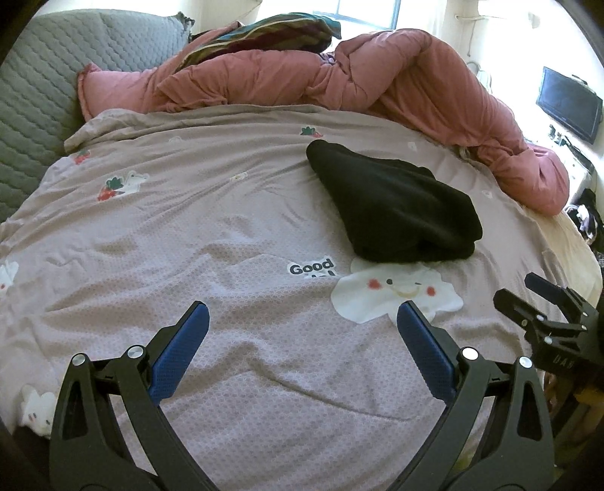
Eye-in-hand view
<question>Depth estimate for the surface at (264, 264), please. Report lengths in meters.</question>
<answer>Around 0.228 m</answer>
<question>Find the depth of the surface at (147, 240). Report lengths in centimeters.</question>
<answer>Around 22.7 cm</answer>
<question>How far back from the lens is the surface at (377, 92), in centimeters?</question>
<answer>Around 54.0 cm</answer>
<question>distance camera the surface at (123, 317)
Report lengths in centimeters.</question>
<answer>Around 14.9 cm</answer>
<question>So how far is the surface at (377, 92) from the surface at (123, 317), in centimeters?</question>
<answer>Around 72.6 cm</answer>
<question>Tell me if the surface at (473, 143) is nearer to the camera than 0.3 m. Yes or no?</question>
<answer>No</answer>
